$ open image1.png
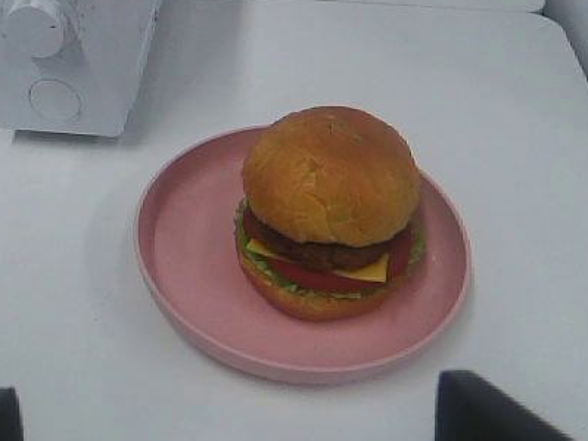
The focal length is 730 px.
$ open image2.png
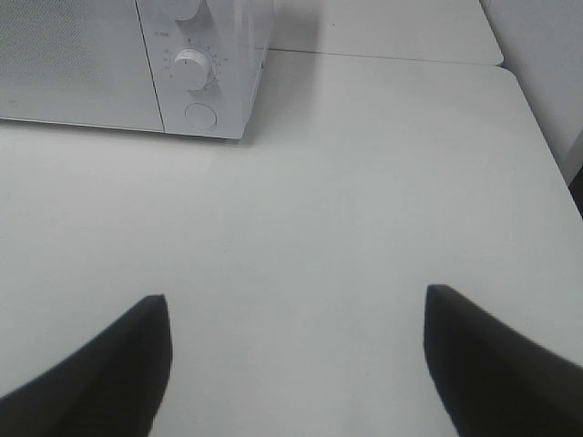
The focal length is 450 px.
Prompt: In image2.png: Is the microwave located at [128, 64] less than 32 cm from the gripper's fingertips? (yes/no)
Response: No.

